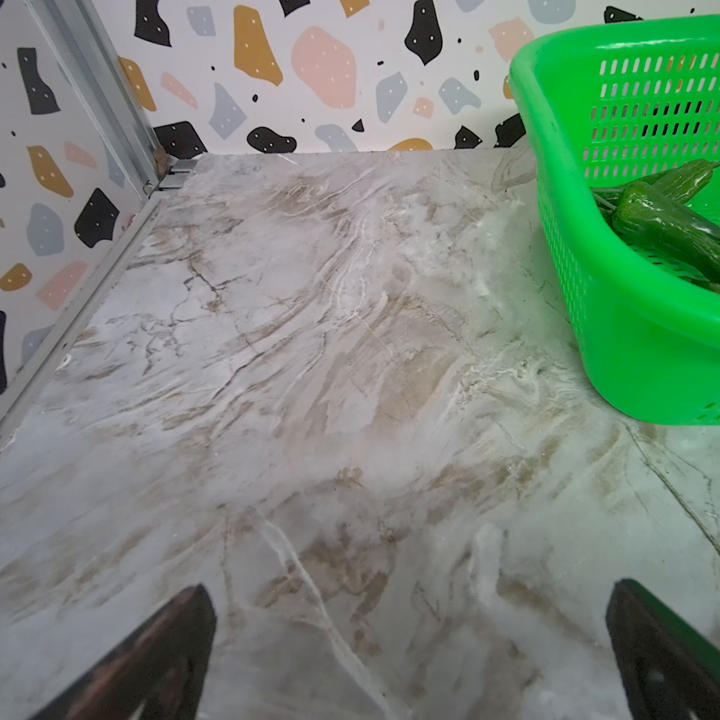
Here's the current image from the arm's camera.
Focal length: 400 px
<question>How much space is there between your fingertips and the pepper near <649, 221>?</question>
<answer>roughly 250 mm</answer>
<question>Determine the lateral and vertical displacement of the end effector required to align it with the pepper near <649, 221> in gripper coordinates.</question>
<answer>right 144 mm and up 54 mm</answer>
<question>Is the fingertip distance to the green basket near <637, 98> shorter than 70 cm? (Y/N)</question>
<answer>Y</answer>
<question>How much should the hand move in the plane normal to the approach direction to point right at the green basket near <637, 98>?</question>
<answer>right 151 mm and up 119 mm</answer>
